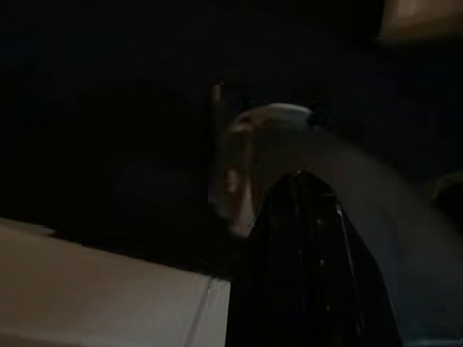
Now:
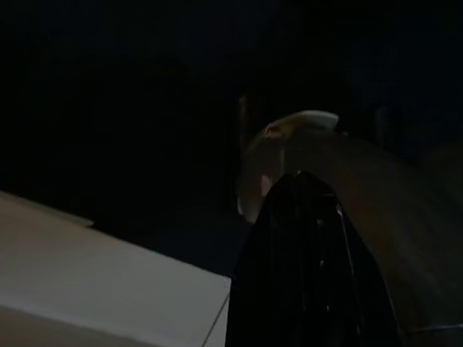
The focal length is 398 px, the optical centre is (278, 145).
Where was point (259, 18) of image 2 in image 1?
[195, 33]
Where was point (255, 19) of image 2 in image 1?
[191, 34]
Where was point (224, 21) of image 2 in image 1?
[159, 41]
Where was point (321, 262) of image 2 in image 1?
on the gripper
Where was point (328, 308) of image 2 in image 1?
on the gripper
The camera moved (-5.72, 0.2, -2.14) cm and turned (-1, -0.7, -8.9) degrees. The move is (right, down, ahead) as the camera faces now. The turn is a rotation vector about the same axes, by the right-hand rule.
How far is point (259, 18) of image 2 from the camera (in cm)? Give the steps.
Match in image 1: (195, 33)
Lens distortion: small
Without the rotation = (195, 33) rotated by (1, 0.7, 8.9) degrees = (219, 15)
Parallax in x = 219 - 259 = -40 px
Pixels from centre = 219 - 278 = -59 px
Depth = (focal length * move right - pixels from centre * move ahead) / parallax = (398 * (-5.72) - (-59) * (-2.14)) / (-40) = (-2276.56 - 126.26) / (-40) = -2402.82 / (-40) = 60.1 cm
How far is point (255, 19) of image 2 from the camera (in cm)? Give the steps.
Match in image 1: (191, 34)
Lens distortion: small
Without the rotation = (191, 34) rotated by (1, 0.7, 8.9) degrees = (214, 15)
Parallax in x = 214 - 255 = -41 px
Pixels from centre = 214 - 278 = -64 px
Depth = (focal length * move right - pixels from centre * move ahead) / parallax = (398 * (-5.72) - (-64) * (-2.14)) / (-41) = (-2276.56 - 136.96) / (-41) = -2413.52 / (-41) = 58.9 cm
